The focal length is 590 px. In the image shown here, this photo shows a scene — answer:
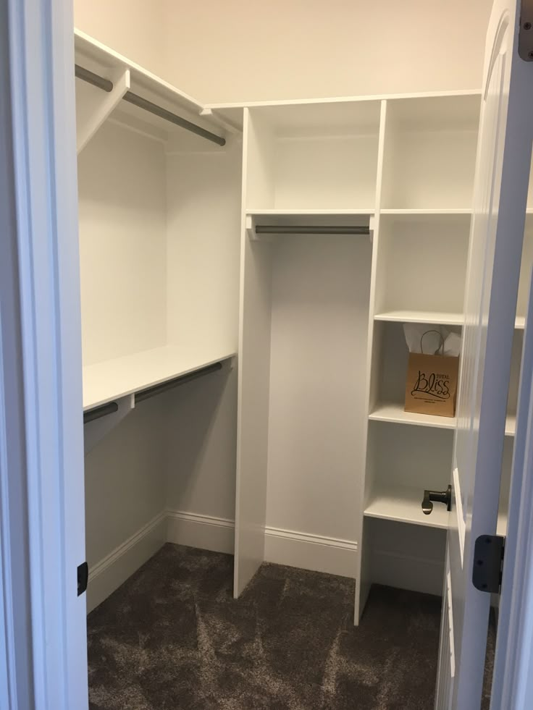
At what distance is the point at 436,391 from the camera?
2438 mm

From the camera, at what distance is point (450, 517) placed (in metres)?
1.46

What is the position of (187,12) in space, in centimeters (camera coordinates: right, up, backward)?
(-37, 158, -272)

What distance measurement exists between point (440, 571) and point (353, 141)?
79.1 inches

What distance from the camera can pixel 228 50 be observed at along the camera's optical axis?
2705mm

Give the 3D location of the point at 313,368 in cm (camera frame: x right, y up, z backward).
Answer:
(23, -6, -285)

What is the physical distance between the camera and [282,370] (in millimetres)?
2904

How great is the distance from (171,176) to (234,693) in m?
2.25

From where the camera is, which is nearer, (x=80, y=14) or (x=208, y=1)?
(x=80, y=14)

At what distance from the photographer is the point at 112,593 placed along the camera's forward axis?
2.65m

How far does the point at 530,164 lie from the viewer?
2.55 ft

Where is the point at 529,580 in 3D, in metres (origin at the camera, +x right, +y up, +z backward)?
(0.32, -0.27, -0.71)

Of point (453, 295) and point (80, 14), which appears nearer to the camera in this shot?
point (80, 14)

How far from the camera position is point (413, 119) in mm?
2418

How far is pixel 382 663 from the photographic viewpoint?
7.43 feet

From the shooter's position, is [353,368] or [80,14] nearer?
[80,14]

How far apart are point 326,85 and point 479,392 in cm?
211

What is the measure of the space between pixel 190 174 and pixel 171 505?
1.72 meters

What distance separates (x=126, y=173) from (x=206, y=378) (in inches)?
41.3

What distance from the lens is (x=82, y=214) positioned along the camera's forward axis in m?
2.29

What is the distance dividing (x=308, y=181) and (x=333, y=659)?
2.02 metres
